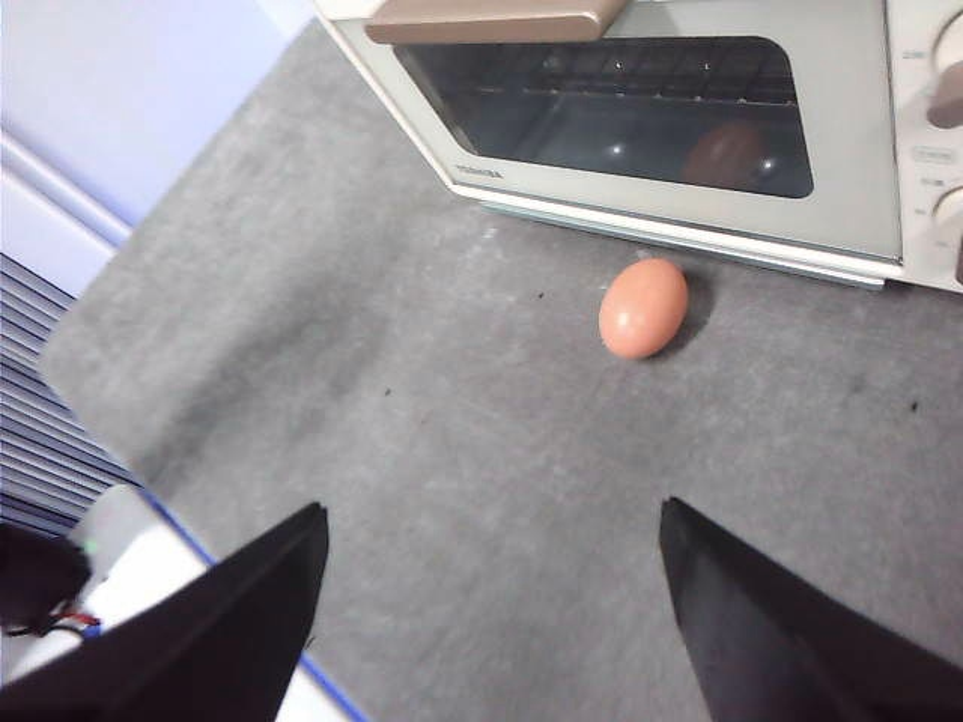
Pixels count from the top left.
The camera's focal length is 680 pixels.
Could you tell me the width of the egg near 647,300? Tell me briefly.
Answer:
About 0.043 metres.
